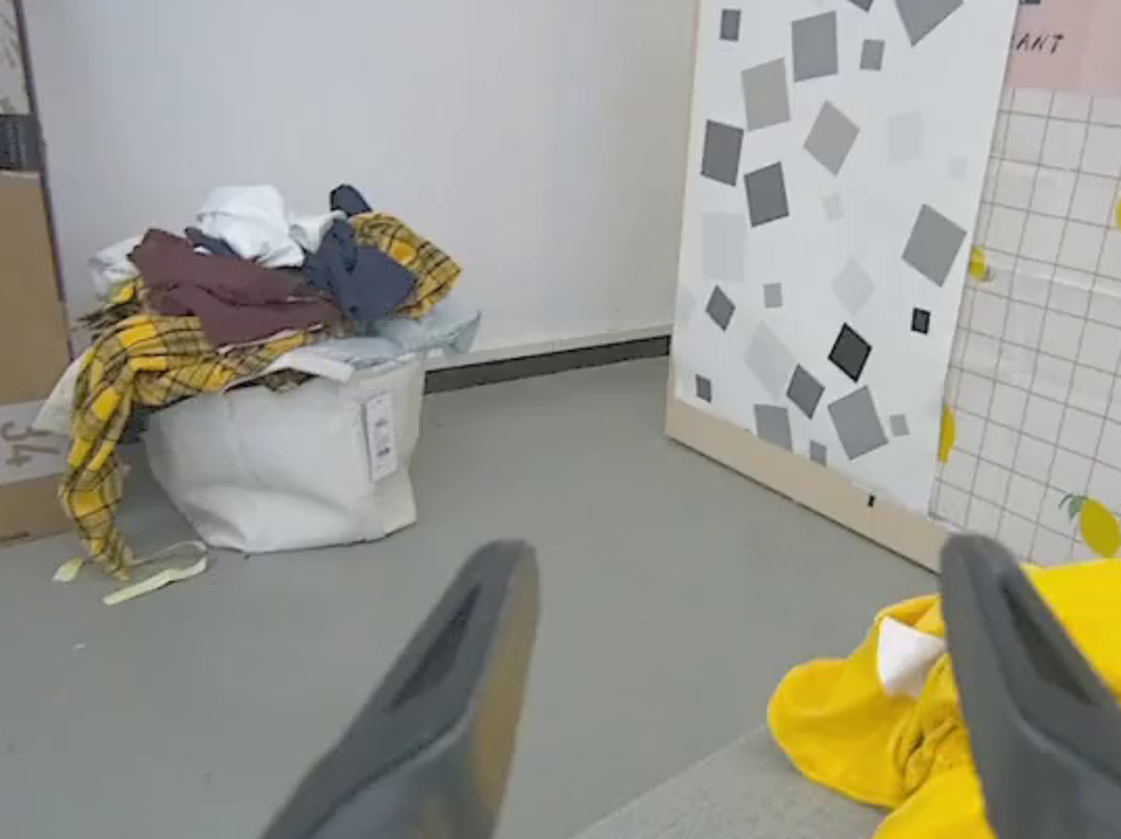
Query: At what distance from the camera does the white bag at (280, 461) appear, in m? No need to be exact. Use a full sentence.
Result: From the lens, the white bag at (280, 461) is about 1.29 meters away.
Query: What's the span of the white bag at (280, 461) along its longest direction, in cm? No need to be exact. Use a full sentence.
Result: Based on the photo, the length of the white bag at (280, 461) is estimated at 34 centimeters.
